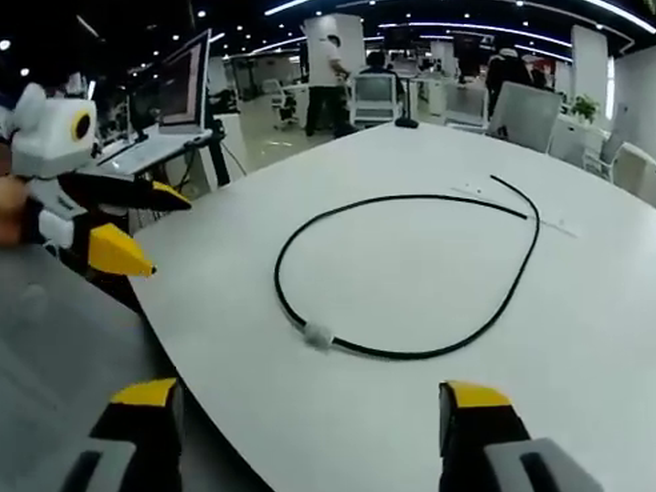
Query: how far away is the surface at (280, 366) from the camera in this shot
Roughly is fine. Don't use digits.
Result: two hundred fifty-seven millimetres
Query: Would the gland at (319, 335) be more than 100 millimetres from the camera in this shot?
Result: yes
Query: Distance of the surface at (410, 127) from the lens? Roughly is fine. Don't use digits.
Result: one thousand five millimetres
Query: Which one is more in the foreground, the surface at (264, 394) or the surface at (299, 162)?
Result: the surface at (264, 394)
Query: Checking: how far is the surface at (367, 106) from my camera right now? Roughly is fine. Don't use digits.
Result: two thousand three hundred ninety-four millimetres
Query: Give an estimate of the distance between the surface at (264, 394) and the gland at (319, 335). Roughly is fine. Don't use digits.
Result: eighty-one millimetres
